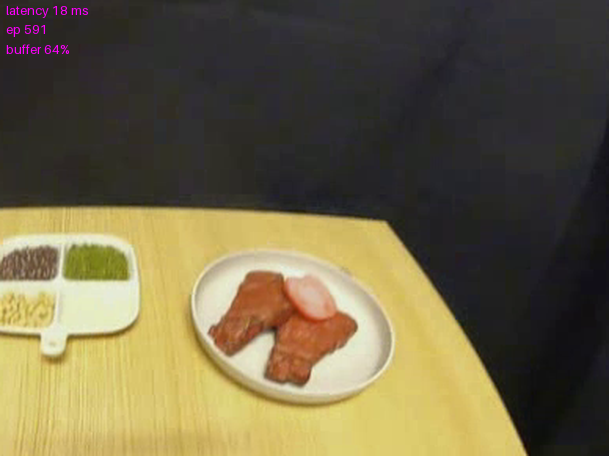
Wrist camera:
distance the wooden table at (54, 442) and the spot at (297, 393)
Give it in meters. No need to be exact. 0.21 metres
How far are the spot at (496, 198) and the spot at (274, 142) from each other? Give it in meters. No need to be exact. 0.38 metres
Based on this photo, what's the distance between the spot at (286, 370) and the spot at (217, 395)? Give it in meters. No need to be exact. 0.07 metres
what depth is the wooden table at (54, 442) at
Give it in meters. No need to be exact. 0.32 metres
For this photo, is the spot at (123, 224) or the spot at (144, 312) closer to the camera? the spot at (144, 312)
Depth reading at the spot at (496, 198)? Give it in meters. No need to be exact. 0.81 metres
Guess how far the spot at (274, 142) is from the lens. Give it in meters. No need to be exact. 0.70 metres
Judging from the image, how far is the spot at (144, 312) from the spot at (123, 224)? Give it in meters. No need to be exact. 0.19 metres
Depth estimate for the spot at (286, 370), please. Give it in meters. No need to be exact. 0.44 metres
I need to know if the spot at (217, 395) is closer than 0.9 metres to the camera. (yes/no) yes
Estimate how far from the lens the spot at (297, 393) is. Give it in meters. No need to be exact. 0.42 metres
